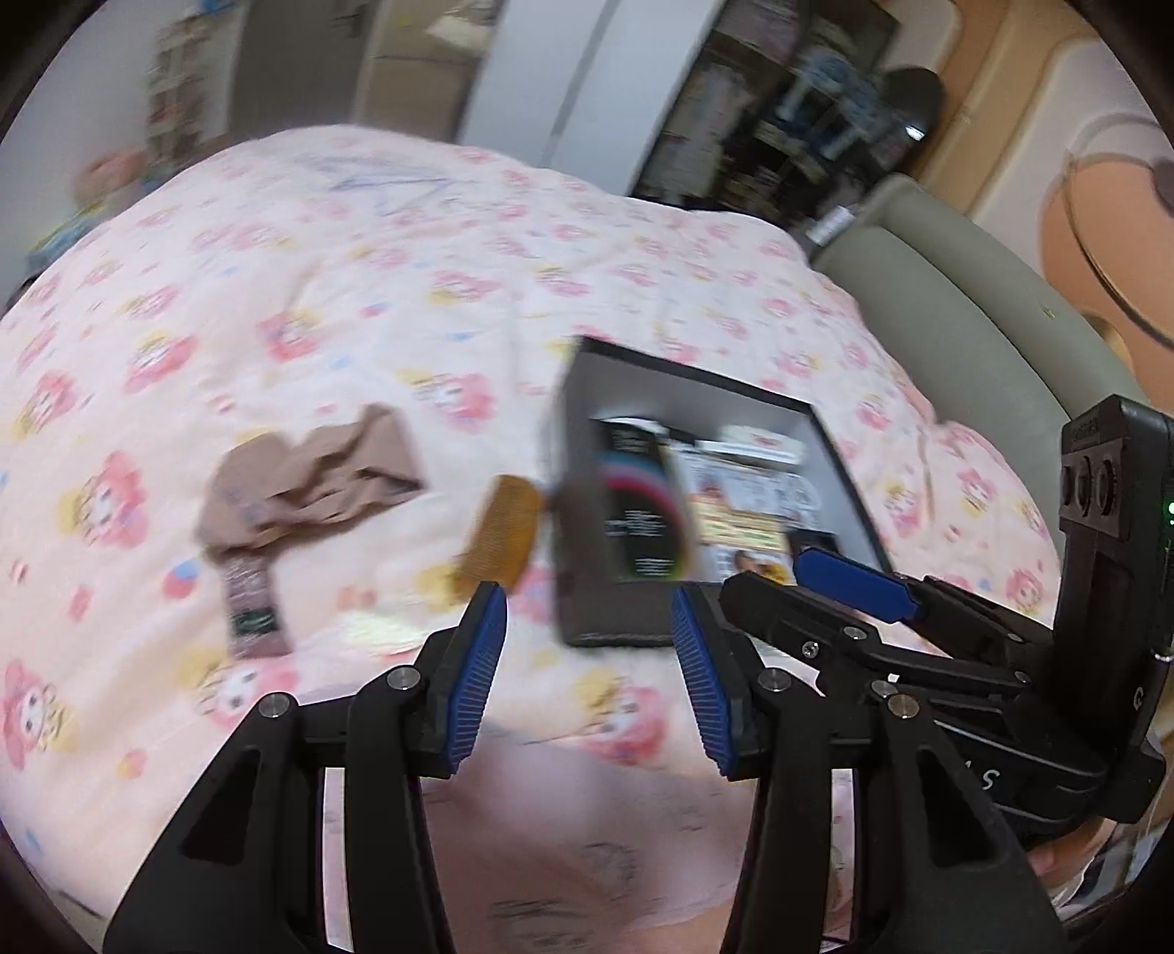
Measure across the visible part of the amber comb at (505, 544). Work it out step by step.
Actual size ≈ 4.9 cm
Edges: (473, 529), (531, 557)
Apparent size = √((531 - 473)² + (557 - 529)²) = 64 px
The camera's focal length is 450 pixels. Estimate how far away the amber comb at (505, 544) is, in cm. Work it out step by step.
Distance = focal length × actual size / apparent size = 450 × 4.9 / 64 = 34.5 cm
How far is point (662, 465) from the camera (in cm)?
40.3
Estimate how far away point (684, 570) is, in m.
0.340
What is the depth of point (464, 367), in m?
0.448
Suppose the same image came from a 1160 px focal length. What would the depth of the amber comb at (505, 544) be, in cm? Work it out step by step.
Distance = focal length × actual size / apparent size = 1160 × 4.9 / 64 = 88.8 cm
